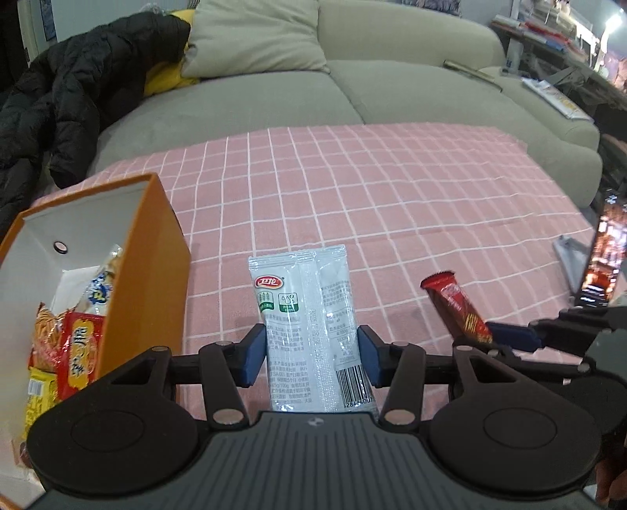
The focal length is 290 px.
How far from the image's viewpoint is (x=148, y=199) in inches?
8.23

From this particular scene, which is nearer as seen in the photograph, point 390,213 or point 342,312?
point 342,312

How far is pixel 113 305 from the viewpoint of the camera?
5.68 inches

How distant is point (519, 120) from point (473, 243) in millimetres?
680

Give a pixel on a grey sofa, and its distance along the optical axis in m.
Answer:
[392, 79], 0.728 m

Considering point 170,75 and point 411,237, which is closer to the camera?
point 411,237

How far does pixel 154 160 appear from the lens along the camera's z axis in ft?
1.470

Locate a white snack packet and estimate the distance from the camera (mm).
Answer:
(310, 322), 146 mm

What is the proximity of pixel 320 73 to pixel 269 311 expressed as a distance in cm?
83.5

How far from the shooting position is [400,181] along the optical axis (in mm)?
398

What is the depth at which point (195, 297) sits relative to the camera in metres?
0.279

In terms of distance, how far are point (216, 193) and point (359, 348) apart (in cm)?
32.3

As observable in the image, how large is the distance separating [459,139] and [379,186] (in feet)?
0.927

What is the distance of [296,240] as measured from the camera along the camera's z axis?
0.325 metres

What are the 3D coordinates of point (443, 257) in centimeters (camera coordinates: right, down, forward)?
(14.7, -0.5, 31.0)

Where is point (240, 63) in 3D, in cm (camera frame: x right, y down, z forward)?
(-21.6, -57.3, 68.7)

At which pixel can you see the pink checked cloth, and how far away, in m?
[392, 196], 0.375 m

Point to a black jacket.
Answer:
[78,90]

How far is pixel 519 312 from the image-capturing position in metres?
0.264

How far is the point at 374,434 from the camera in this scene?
0.180 feet

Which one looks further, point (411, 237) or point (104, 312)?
point (411, 237)

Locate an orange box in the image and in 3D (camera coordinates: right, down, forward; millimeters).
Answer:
[153,251], at (-131, -8, 211)
